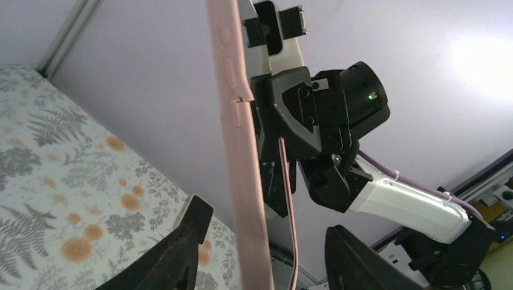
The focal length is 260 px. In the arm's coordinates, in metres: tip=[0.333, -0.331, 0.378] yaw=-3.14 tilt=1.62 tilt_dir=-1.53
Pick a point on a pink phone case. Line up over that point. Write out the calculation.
Pink phone case: at (236, 95)
Going straight down, the gripper lands at: (260, 240)
Offset right in the image ≈ -0.039 m
Offset up in the image ≈ 0.020 m
Image right, in the arm's axes = (cos(yaw), sin(yaw)) = (cos(-3.14), sin(-3.14)) = (-1.000, -0.002)
Image up, in the arm's axes = (-sin(yaw), cos(yaw)) = (0.002, -1.000)
Move = offset right × image right + offset up × image up = -0.039 × (-1.000, -0.002) + 0.020 × (0.002, -1.000) = (0.039, -0.020) m
Goal = tip + move = (0.333, -0.331) + (0.039, -0.020) = (0.372, -0.351) m
Distance to move = √(0.039² + (-0.020)²) = 0.044 m
Lined up to begin with (within 0.02 m)? 0.044 ≥ 0.02, so no
